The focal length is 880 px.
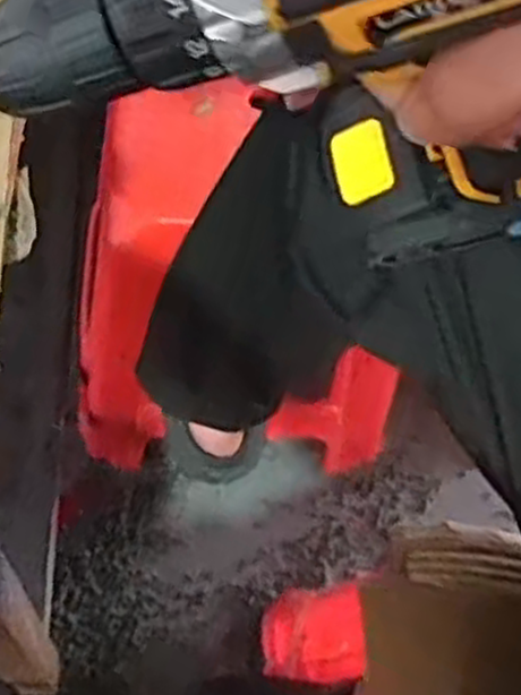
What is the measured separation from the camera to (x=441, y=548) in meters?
0.619

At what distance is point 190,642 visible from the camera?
1.041 m

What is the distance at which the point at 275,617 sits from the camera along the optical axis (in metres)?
1.051

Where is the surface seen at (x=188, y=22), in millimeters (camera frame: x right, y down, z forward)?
(-16, -76, 198)

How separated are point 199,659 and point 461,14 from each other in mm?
938

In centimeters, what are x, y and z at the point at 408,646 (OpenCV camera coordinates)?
(8.2, 17.0, 57.7)

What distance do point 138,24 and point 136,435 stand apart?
33.88 inches

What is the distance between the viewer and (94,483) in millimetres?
1075

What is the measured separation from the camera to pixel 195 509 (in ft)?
3.598

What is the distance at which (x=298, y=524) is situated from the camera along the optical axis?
110.3 centimetres

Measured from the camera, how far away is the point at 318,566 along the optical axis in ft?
3.585

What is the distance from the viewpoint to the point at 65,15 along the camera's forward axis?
207mm

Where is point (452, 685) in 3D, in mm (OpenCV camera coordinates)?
(105, 187, 568)

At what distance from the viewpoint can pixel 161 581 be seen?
41.67 inches
